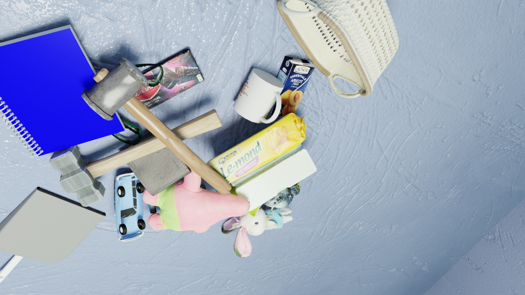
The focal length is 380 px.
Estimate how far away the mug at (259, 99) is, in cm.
78.5
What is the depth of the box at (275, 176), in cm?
91.9
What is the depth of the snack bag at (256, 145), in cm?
83.3
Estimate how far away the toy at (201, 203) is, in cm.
86.3
